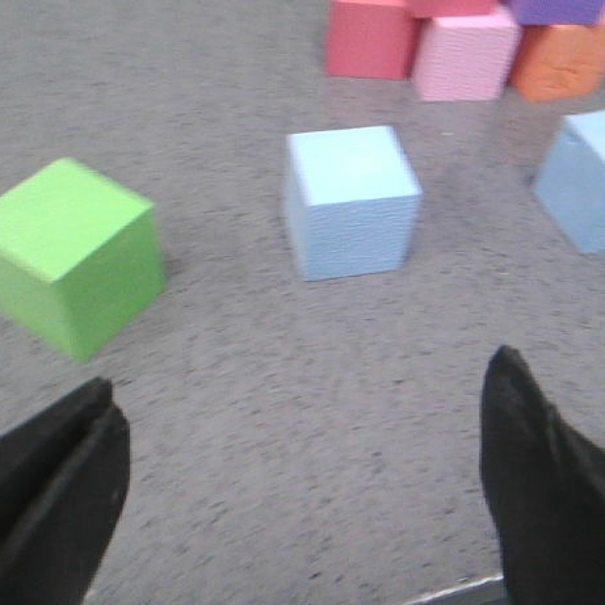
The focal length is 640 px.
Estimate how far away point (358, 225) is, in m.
0.340
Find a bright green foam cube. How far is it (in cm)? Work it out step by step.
Location: (63, 246)
Opposite edges: (25, 180), (121, 329)
Size in pixels = sqrt((121 - 25)^2 + (329 - 180)^2) = 177 px
Actual size: about 8.5 cm
Depth = focal length * actual size / size in pixels = 640 * 8.5 / 177 = 30.7 cm
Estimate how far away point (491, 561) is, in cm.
27.1
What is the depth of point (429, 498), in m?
0.287
